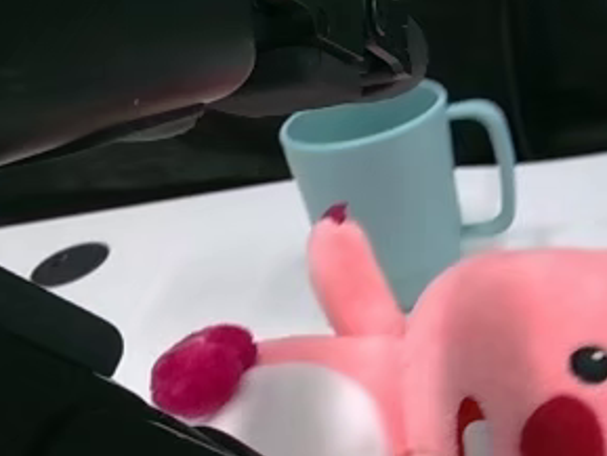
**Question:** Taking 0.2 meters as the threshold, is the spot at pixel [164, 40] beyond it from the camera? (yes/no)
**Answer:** No.

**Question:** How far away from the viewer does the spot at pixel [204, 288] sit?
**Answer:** 49.2 centimeters.

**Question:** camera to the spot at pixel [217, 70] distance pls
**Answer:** 9.1 centimeters.

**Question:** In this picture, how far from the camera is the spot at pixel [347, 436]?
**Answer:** 21.8 centimeters.

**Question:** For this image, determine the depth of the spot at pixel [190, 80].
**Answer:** 8.8 centimeters.

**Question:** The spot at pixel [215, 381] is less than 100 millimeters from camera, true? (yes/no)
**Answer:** No.

